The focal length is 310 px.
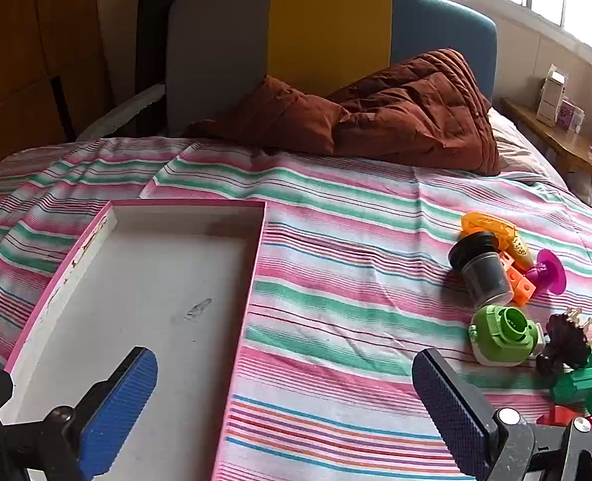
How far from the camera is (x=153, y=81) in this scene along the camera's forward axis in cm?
96.7

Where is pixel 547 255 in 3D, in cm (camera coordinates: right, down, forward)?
(28.5, 1.1, 25.9)

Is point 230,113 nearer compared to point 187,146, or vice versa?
point 230,113

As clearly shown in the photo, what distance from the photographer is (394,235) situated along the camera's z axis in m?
0.323

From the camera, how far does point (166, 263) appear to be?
0.272 meters

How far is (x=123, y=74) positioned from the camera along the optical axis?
1.153m

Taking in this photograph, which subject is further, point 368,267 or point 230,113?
point 230,113

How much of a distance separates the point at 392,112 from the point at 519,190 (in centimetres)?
25.6

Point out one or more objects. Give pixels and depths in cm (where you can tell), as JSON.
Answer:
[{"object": "green cone", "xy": [583, 384]}, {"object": "bed", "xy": [336, 309], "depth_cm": 24.6}, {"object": "empty pink-rimmed tray", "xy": [162, 309], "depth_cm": 23.3}, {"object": "magenta disc", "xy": [550, 272]}, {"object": "headboard", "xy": [326, 31], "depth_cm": 77.3}, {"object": "brown quilt", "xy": [386, 110], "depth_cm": 43.2}]

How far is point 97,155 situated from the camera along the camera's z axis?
465 millimetres

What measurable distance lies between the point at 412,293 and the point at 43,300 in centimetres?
33.6

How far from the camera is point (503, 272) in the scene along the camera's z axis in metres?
0.234

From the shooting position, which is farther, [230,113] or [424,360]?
[230,113]

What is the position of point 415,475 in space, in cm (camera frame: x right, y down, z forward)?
(7.9, 14.9, 14.3)

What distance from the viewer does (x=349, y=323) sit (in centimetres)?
23.7

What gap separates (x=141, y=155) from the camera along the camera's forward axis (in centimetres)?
45.6

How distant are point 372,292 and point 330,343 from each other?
2.60 inches

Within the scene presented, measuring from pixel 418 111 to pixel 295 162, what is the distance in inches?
9.11
